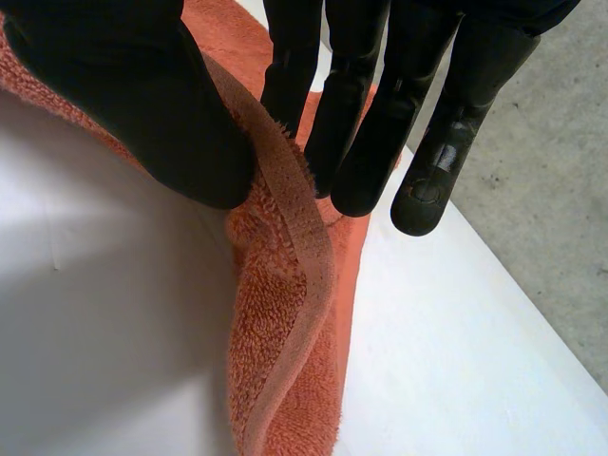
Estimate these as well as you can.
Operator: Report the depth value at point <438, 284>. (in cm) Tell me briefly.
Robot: The camera is 44.8 cm from point <438, 284>.
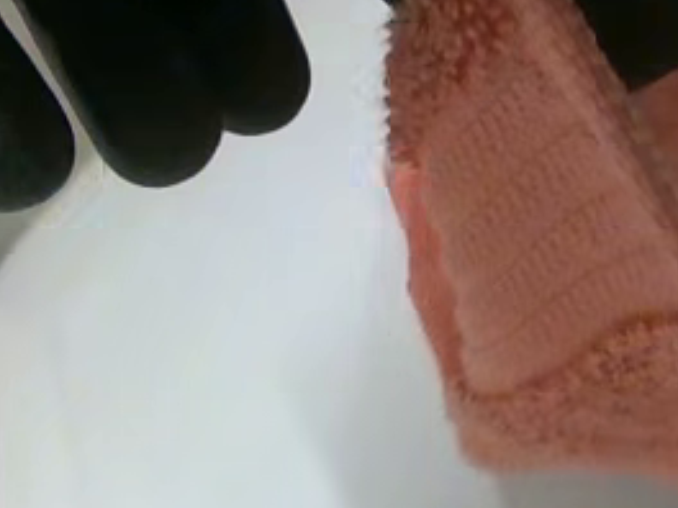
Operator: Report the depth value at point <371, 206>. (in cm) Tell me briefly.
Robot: The camera is 46.2 cm from point <371, 206>.
